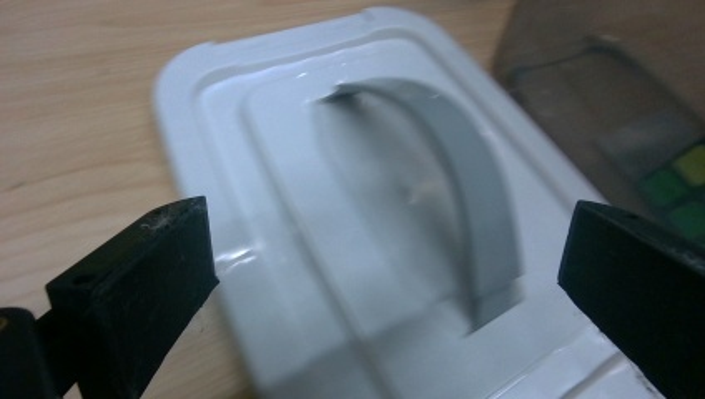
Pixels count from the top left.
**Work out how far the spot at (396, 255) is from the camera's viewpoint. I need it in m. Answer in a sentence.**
The distance between the lens and the spot at (396, 255) is 0.157 meters.

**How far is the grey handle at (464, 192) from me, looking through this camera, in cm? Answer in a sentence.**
Looking through the camera, the grey handle at (464, 192) is about 12.3 centimeters away.

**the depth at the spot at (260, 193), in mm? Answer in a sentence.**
The spot at (260, 193) is at a depth of 163 millimeters.

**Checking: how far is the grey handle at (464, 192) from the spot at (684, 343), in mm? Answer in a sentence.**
The estimated distance from the spot at (684, 343) to the grey handle at (464, 192) is 71 millimeters.

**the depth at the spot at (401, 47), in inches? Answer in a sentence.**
The spot at (401, 47) lies at roughly 8.9 inches from the camera.

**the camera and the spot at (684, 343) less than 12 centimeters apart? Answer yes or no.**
Yes

